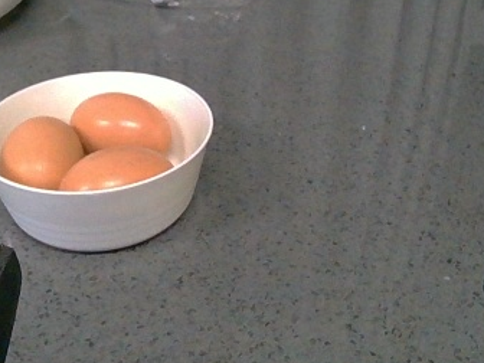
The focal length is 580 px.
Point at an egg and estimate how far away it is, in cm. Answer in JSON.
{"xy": [113, 167], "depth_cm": 26.0}
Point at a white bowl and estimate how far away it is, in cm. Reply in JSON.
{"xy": [97, 219], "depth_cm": 25.3}
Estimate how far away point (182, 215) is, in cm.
30.1
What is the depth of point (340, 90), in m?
0.423
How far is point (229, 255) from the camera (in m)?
0.275
